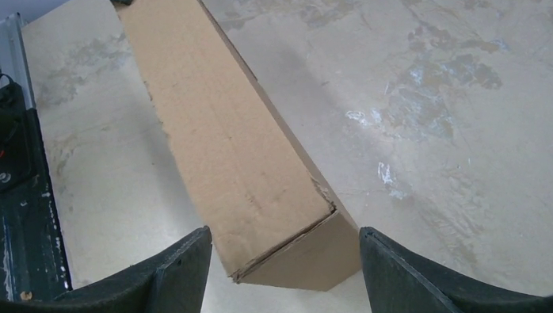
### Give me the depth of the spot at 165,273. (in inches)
4 inches from the camera.

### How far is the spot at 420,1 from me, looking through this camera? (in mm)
Around 448 millimetres.

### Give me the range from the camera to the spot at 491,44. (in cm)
About 39 centimetres from the camera.

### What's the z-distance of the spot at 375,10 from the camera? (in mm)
The camera is 460 millimetres from the spot at 375,10.

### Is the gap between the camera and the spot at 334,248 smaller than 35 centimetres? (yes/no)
yes

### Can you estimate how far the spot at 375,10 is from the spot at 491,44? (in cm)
My estimate is 15 centimetres.

